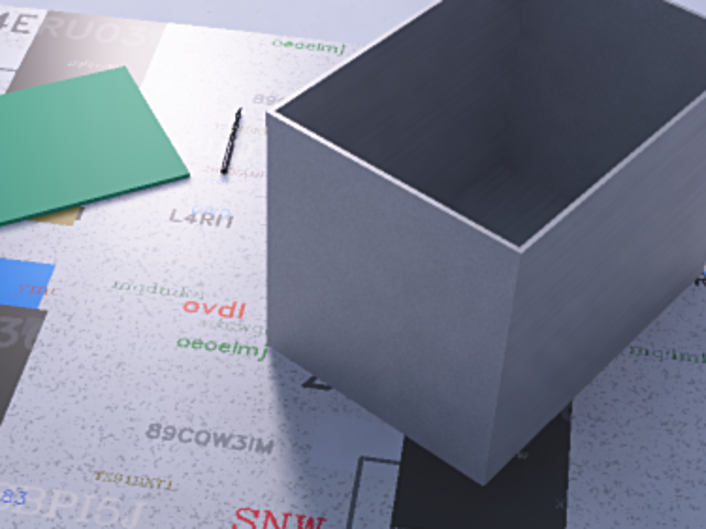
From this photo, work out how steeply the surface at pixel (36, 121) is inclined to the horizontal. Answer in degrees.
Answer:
0 deg
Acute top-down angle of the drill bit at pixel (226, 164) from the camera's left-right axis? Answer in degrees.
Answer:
84 deg
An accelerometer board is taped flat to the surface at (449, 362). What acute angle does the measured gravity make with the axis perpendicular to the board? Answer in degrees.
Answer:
90 deg
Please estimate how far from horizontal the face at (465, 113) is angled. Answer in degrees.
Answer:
90 deg
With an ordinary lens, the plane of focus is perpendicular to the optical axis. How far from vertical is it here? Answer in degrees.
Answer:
42 deg
